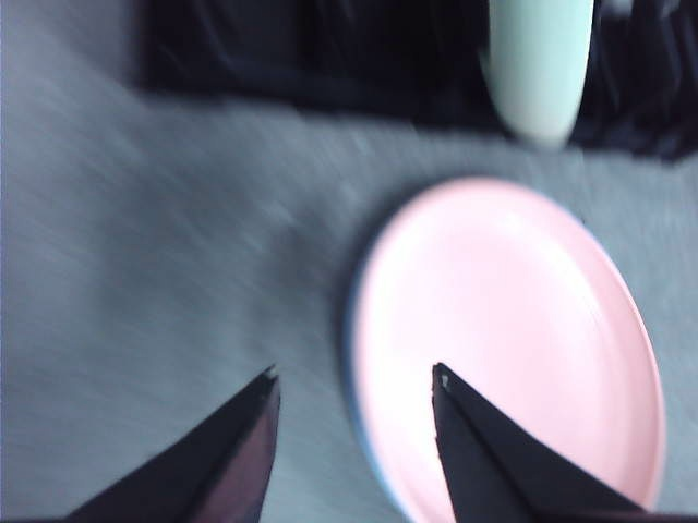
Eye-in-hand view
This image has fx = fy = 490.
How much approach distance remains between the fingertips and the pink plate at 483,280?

~17.0 cm

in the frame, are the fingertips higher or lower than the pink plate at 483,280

lower

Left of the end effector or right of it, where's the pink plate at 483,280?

right

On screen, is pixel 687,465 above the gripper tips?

no

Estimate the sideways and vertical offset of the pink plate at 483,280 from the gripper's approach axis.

right: 7.5 cm, then down: 4.3 cm

